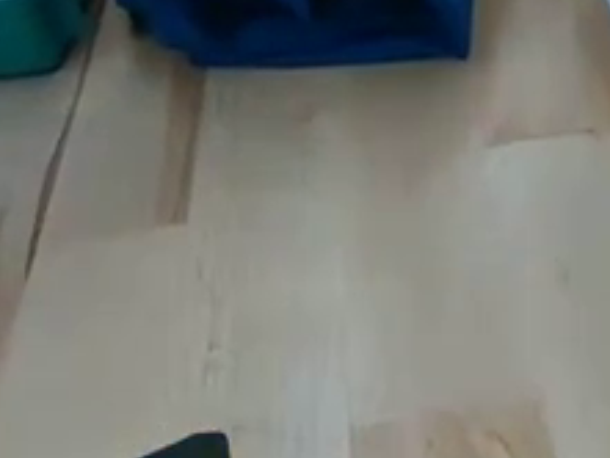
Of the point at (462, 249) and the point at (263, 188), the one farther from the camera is the point at (263, 188).
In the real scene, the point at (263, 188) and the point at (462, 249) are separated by 6.6 centimeters, point to point.
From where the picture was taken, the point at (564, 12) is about 30.8 centimeters away.
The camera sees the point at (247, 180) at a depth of 27.5 centimeters.
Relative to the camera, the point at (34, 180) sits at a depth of 29.8 centimeters.
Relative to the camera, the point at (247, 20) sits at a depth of 31.7 centimeters.
